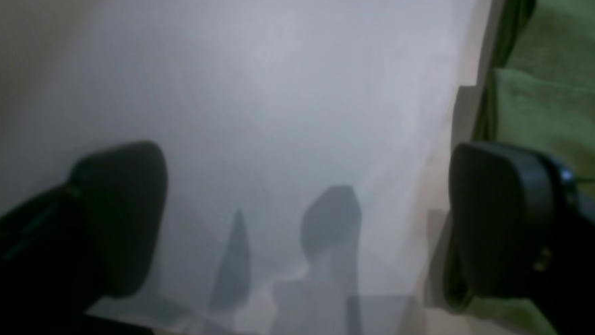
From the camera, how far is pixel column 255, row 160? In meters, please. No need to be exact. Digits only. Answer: 0.19
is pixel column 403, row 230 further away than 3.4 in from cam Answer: Yes.
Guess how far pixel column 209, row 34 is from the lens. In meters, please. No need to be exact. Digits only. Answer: 0.19
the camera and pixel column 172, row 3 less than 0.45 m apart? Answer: Yes.
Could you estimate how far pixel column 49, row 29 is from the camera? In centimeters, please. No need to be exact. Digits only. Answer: 20
